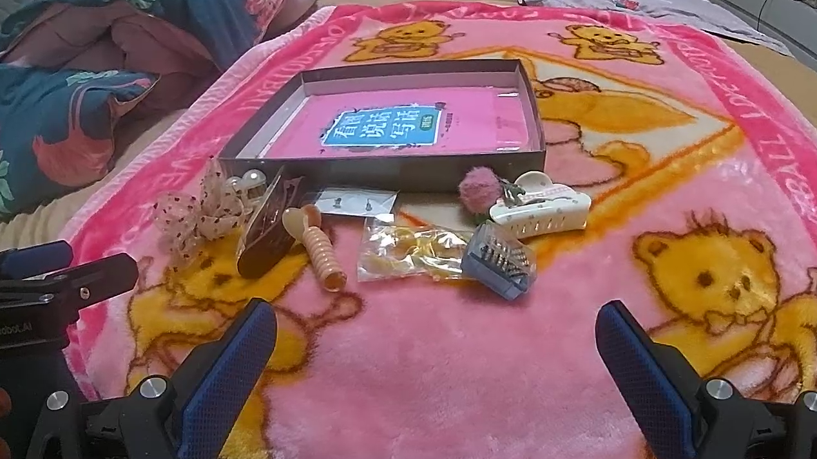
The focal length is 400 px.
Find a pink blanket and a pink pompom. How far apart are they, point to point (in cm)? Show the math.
Pink blanket: at (415, 412), depth ≈ 19.4 cm
Pink pompom: at (480, 191), depth ≈ 28.7 cm
Difference across the image ≈ 13.0 cm
Depth difference = 28.7 - 19.4 = 9.3 cm
Total distance = √(difference across the image² + depth difference²) = √(13.0² + 9.3²) = 16.0 cm
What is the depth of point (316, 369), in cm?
21.4
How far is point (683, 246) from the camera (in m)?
0.26
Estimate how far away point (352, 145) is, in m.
0.40
